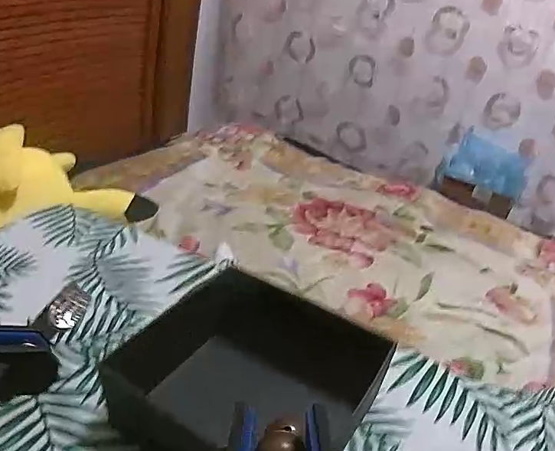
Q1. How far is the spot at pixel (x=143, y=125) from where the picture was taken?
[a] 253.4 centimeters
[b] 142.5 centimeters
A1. b

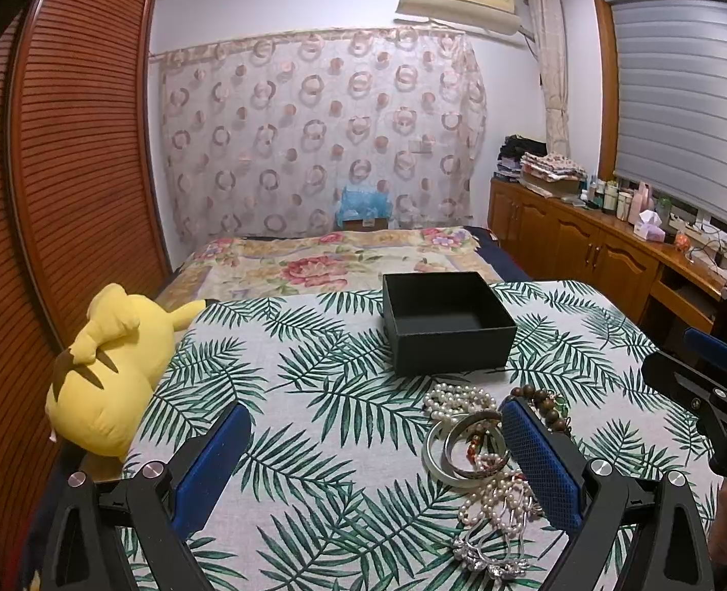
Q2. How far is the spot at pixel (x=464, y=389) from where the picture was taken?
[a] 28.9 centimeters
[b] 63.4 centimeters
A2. a

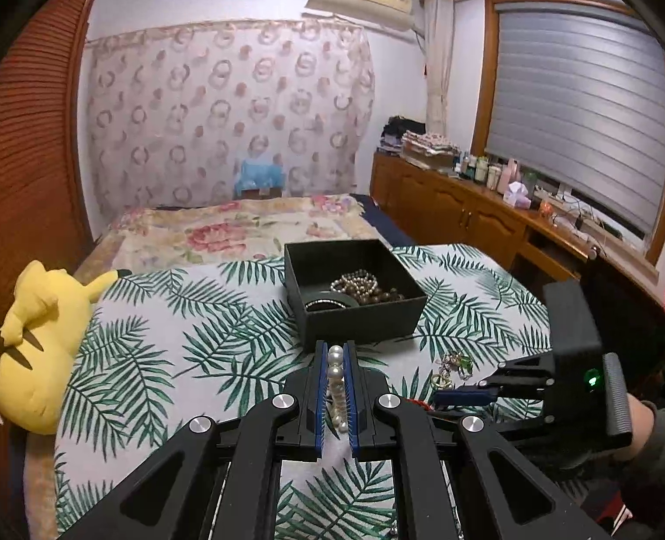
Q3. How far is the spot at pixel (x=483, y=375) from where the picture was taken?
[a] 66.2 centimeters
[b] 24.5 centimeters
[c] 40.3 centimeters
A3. b

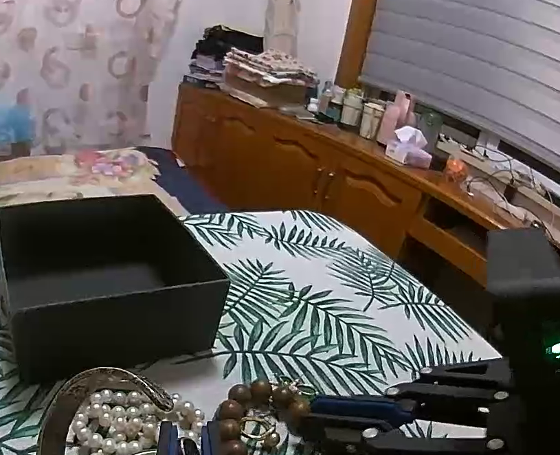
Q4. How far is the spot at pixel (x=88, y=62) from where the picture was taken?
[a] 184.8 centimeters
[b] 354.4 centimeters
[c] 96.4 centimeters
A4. a

